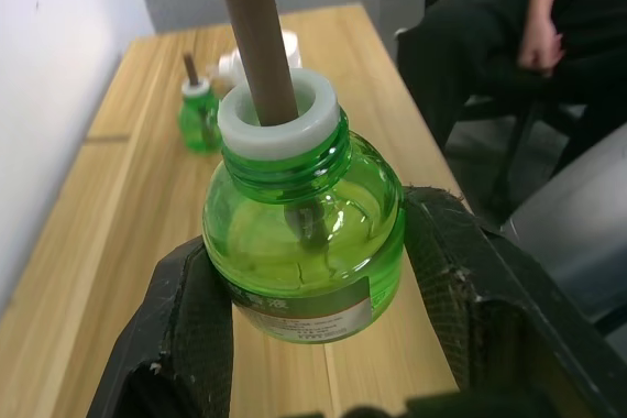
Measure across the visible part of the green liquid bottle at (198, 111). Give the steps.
True span ≈ 5.4 cm
Endpoints: (196, 85), (201, 151)
Span in the image = sqrt((201 - 196)^2 + (151 - 85)^2) = 66 px
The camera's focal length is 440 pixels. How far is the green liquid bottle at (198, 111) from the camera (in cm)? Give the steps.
Depth = focal length * true span / span in the image = 440 * 5.4 / 66 = 36.0 cm
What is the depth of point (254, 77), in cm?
7.0
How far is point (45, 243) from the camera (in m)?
0.325
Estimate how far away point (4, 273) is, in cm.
30.8
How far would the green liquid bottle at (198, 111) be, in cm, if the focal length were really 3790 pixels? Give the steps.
Depth = focal length * true span / span in the image = 3790 * 5.4 / 66 = 310.1 cm
